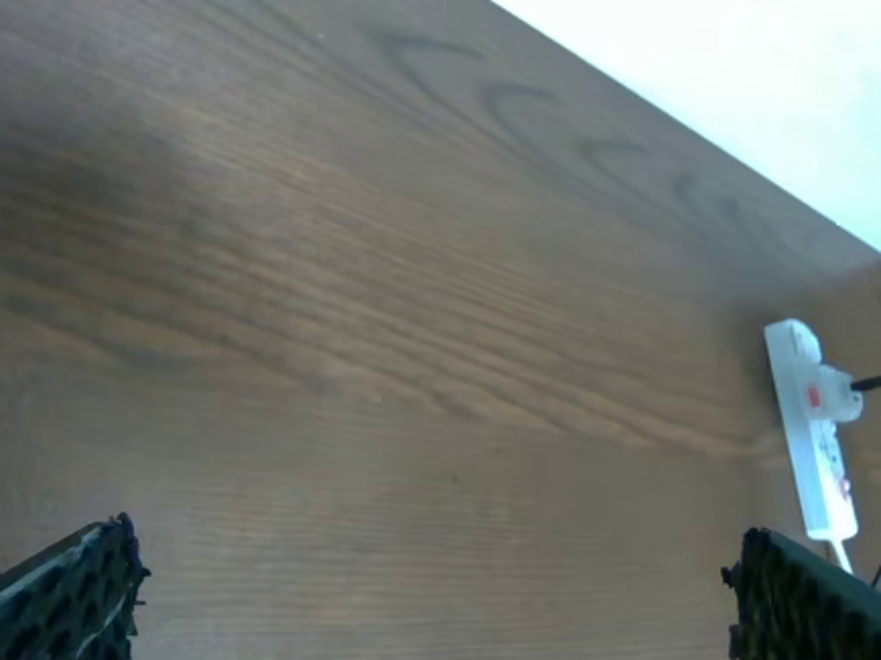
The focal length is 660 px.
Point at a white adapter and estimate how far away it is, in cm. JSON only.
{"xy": [819, 399], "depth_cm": 60.4}
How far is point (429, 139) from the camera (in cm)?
44.1
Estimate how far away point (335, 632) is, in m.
0.303
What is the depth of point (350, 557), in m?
0.318
